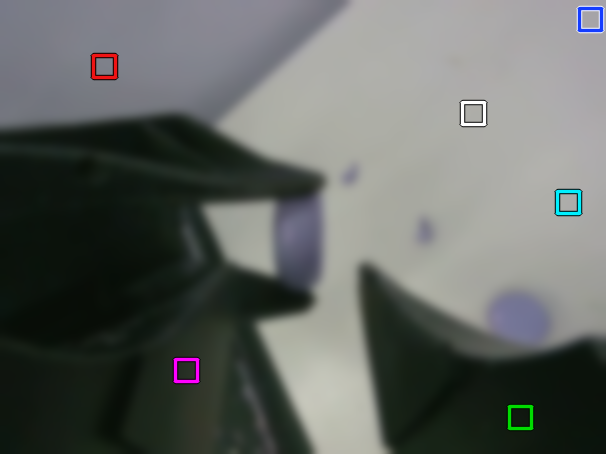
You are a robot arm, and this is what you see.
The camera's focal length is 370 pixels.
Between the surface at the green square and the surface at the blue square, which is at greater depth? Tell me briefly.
The surface at the blue square is further away.
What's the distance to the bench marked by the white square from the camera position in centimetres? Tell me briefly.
About 45.7 cm from the camera.
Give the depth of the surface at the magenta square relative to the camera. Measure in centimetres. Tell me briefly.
Estimated at 8.3 cm.
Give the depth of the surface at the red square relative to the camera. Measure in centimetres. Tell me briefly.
I'd estimate 60.3 cm.
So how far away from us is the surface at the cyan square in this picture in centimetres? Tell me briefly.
The depth is 36.9 cm.
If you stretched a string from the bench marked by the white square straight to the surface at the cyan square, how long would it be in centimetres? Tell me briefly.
It comes to 15.6 cm.
